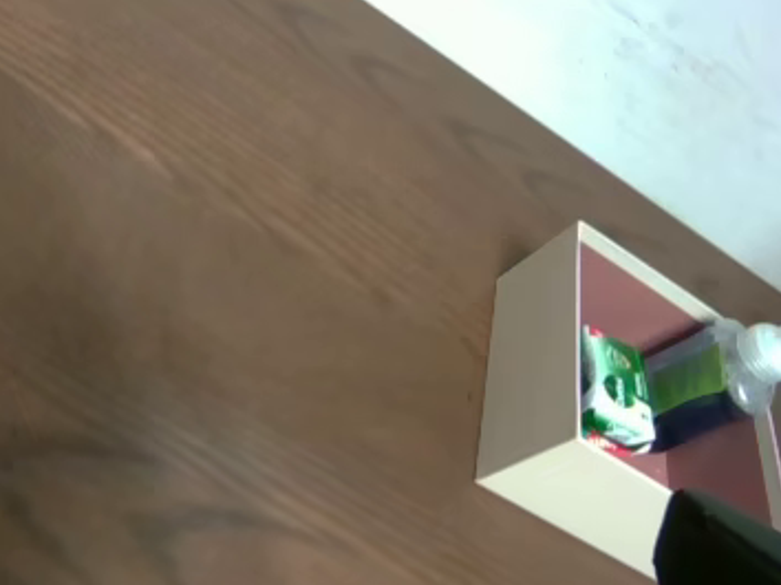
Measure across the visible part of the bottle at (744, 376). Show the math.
Actual size ≈ 7.0 cm
Edges: (718, 320), (760, 410)
Size in pixels = √((760 - 718)² + (410 - 320)²) = 99 px
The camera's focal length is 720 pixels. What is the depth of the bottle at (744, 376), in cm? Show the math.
Depth = focal length · actual size / size in pixels = 720 · 7.0 / 99 = 50.9 cm
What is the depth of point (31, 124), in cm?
44.5
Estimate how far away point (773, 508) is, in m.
0.48
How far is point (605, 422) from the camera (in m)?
0.51
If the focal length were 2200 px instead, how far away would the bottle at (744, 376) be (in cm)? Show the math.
Depth = focal length · actual size / size in pixels = 2200 · 7.0 / 99 = 155.6 cm
